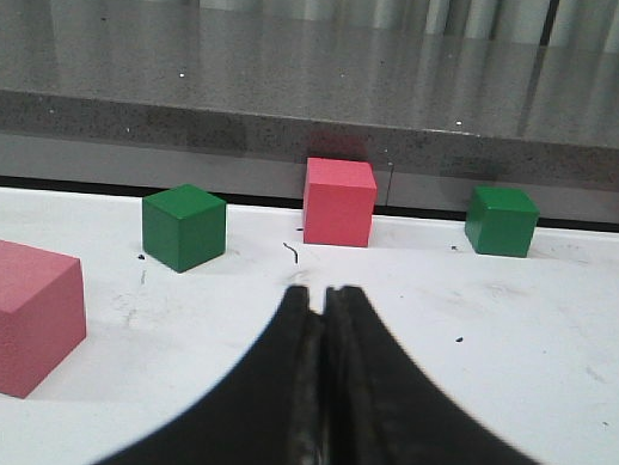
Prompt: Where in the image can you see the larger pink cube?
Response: column 8, row 312

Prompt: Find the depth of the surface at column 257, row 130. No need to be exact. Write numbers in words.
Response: fifty-five centimetres

